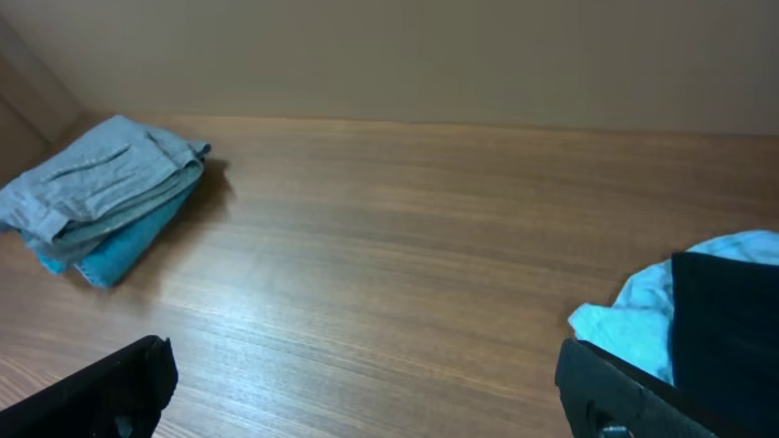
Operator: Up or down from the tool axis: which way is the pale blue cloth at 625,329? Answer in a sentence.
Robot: You'd move down.
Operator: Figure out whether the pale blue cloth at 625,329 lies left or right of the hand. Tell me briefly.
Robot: Right for the pale blue cloth at 625,329.
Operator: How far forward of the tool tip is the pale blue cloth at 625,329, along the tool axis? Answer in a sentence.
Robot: That'd be 239 mm.
